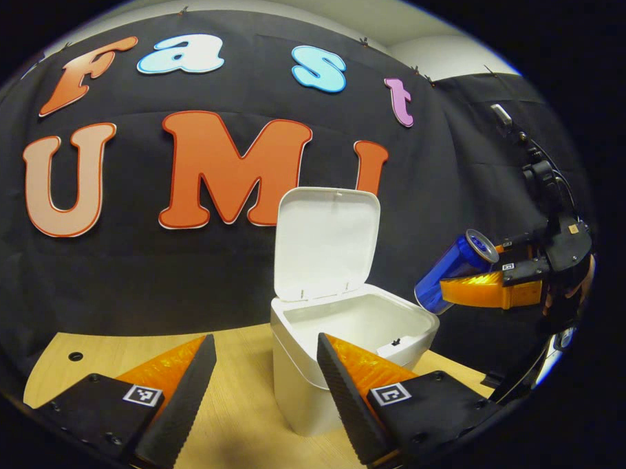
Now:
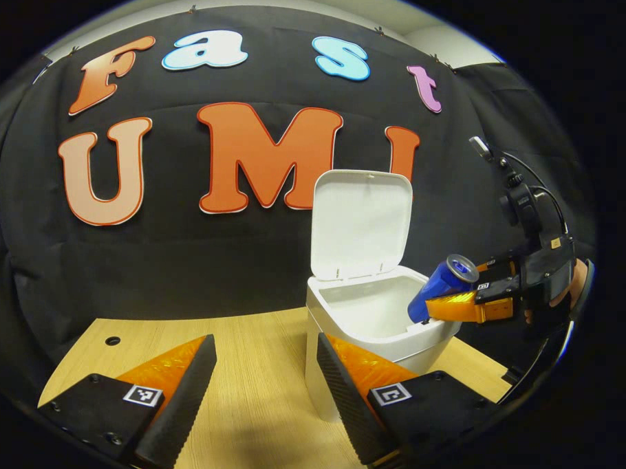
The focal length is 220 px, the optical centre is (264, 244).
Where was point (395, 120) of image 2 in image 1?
[365, 135]
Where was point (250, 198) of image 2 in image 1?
[211, 213]
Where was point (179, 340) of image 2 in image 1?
[141, 358]
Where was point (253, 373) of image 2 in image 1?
[219, 393]
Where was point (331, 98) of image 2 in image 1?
[302, 110]
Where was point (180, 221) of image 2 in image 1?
[138, 235]
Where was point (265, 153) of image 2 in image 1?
[229, 166]
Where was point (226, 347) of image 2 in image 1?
hidden
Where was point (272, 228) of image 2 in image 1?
[233, 246]
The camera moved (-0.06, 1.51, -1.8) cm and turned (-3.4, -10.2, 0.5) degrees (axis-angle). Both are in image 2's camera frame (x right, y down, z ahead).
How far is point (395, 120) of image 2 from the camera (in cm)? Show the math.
Match in image 1: (365, 135)
Lens distortion: too large to triangulate
Depth ~ 49.1 cm
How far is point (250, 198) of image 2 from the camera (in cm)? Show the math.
Match in image 1: (211, 213)
Lens distortion: too large to triangulate
Depth ~ 52.6 cm
